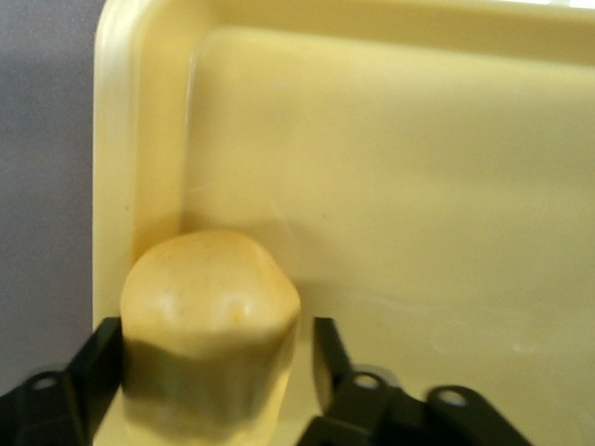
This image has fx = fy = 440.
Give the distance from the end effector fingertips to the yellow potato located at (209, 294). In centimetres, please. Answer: 4.1 centimetres
